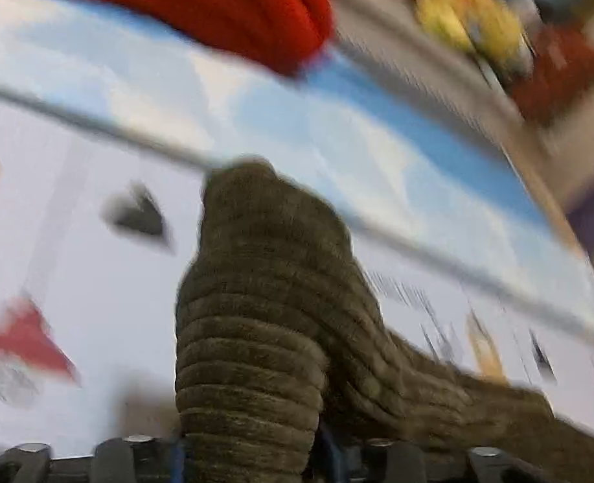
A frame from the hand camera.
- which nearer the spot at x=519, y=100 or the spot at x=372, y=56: spot at x=372, y=56
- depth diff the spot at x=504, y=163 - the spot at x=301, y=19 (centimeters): 67.5
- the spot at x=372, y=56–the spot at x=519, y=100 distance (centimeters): 57.5
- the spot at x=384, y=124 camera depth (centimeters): 90.8
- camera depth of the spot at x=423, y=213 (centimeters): 75.7
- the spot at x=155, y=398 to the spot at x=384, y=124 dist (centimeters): 73.1
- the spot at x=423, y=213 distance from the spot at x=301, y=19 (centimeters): 35.9
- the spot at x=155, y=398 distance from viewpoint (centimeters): 31.7
